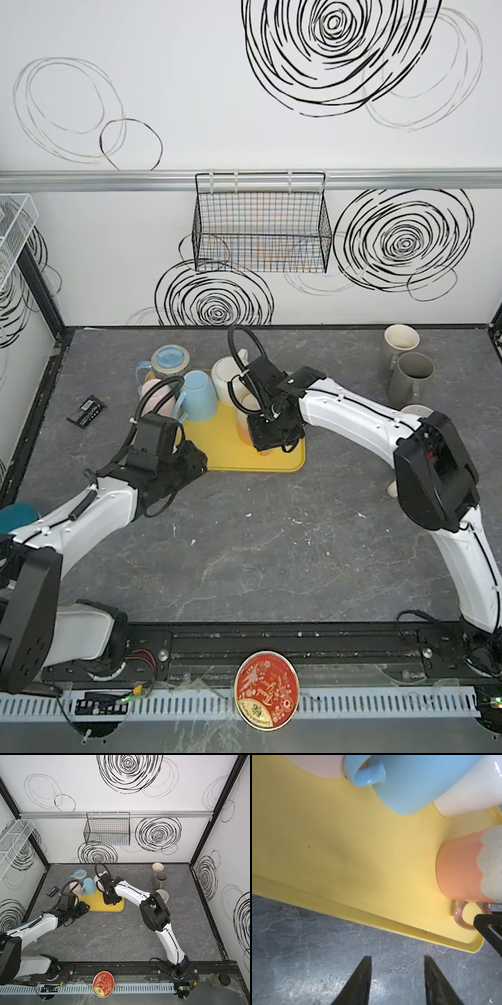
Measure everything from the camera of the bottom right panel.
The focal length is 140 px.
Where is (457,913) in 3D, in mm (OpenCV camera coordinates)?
(120, 46, 189)

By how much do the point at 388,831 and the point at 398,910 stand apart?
3.42 inches

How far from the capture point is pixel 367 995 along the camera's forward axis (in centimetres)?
8.5

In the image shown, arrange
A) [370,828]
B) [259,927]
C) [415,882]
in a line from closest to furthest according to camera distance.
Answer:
1. [259,927]
2. [370,828]
3. [415,882]

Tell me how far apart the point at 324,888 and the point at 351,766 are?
9.3 cm

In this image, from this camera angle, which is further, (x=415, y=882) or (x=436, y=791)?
(x=415, y=882)

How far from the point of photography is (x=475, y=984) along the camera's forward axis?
0.234 m

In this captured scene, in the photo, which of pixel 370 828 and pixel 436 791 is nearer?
pixel 436 791

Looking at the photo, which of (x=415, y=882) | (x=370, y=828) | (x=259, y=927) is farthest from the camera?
(x=415, y=882)

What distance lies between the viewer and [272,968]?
119 mm

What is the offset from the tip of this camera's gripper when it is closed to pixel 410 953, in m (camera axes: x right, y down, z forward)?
(0.029, 0.036, 0.080)

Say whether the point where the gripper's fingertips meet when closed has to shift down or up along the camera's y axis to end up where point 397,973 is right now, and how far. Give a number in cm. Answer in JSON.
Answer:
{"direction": "down", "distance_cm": 5.3}

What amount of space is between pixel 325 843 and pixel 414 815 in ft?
0.369

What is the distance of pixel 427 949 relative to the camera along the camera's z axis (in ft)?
0.605

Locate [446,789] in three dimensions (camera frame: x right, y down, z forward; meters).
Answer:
(0.067, -0.081, 0.126)

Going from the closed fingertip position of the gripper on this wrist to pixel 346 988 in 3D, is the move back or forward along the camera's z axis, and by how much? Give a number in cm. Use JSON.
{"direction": "back", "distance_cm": 2.5}

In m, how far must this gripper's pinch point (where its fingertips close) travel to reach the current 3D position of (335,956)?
0.070

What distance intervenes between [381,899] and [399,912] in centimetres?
3.0

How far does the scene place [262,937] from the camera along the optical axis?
0.118 metres

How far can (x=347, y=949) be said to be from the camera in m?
0.142

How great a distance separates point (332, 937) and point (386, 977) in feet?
0.255

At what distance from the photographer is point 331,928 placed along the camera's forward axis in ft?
0.448

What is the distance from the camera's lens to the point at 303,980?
0.417 ft

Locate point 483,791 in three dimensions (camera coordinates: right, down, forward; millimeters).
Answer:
(114, -89, 134)

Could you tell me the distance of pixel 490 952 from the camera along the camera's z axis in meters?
0.258

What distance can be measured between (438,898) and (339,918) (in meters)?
0.136
